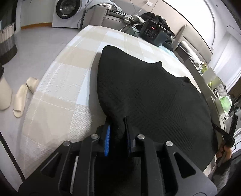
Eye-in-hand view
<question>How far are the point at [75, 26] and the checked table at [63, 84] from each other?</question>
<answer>1.83 m.</answer>
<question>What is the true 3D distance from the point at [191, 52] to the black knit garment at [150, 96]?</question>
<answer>2.53 m.</answer>
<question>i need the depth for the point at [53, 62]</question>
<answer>0.17 m.</answer>
